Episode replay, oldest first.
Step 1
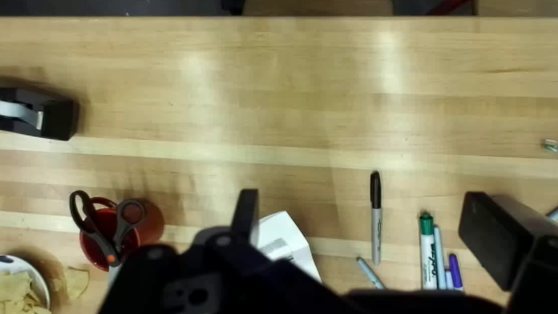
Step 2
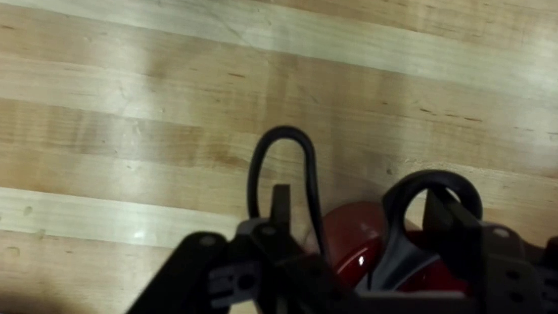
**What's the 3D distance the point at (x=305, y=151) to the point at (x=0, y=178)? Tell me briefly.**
7.2 in

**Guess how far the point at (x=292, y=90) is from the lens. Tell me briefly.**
9.1 in.

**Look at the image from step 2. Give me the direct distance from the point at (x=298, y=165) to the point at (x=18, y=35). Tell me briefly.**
I get 7.0 in.

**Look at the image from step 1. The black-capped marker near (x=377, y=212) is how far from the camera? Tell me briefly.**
Depth: 20.3 in.

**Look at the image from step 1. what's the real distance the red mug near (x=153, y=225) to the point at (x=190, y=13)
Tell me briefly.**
Estimated: 44.7 in.

